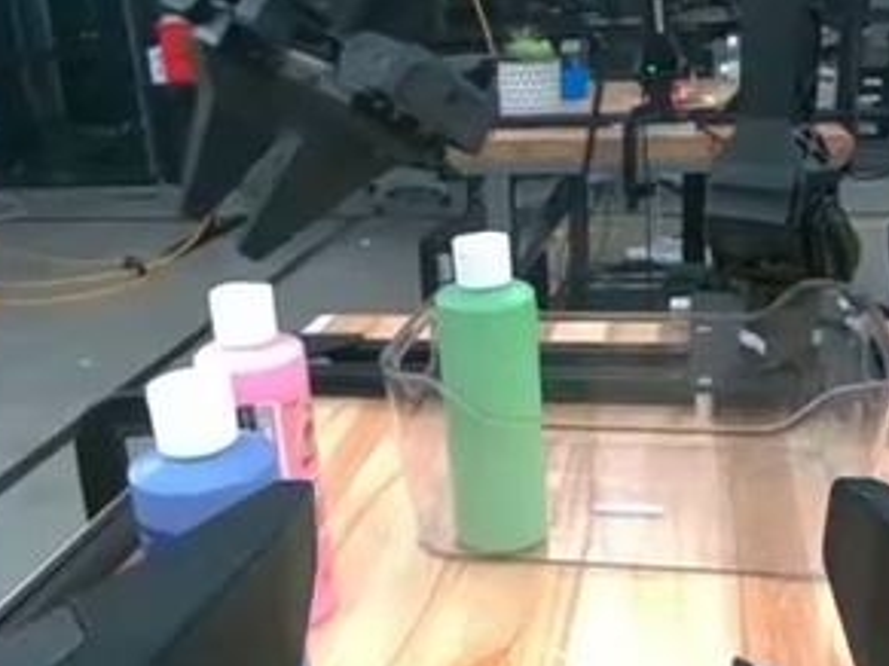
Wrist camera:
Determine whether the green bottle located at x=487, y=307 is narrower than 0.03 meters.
no
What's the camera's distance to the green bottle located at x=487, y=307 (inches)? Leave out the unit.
18.3
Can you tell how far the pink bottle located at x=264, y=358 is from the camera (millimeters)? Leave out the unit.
424
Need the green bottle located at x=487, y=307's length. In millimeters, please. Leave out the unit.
164
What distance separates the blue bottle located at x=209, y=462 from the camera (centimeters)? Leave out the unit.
32.4
